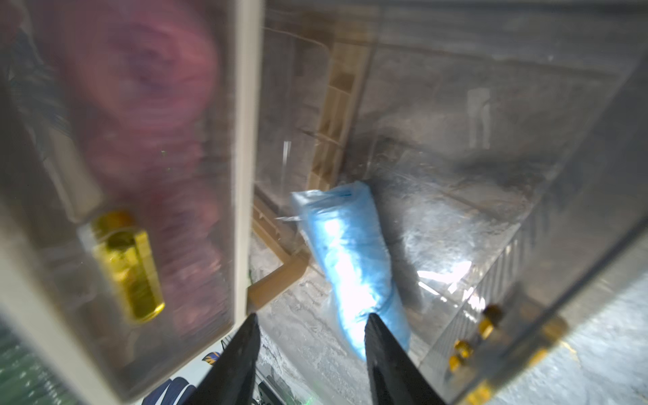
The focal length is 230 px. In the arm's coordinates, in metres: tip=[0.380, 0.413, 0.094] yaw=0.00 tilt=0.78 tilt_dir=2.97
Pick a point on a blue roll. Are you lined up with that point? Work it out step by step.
Blue roll: pixel (338, 215)
Going straight down, the gripper lands at: (371, 277)
Error right in the picture ≈ -0.019 m
Error up in the picture ≈ 0.031 m
Picture right, in the arm's axes = (cos(yaw), sin(yaw)) = (cos(0.00), sin(0.00)) = (1.000, 0.000)
Picture up, in the arm's axes = (-sin(yaw), cos(yaw)) = (0.000, 1.000)
Move = error right × picture right + error up × picture up = -0.019 × (1.000, 0.000) + 0.031 × (0.000, 1.000) = (-0.019, 0.031) m
New position = tip + move = (0.380, 0.413) + (-0.019, 0.031) = (0.361, 0.444) m
Length of the move = √((-0.019)² + 0.031²) = 0.036 m
Lined up (within 0.02 m)? 0.036 ≥ 0.02, so no
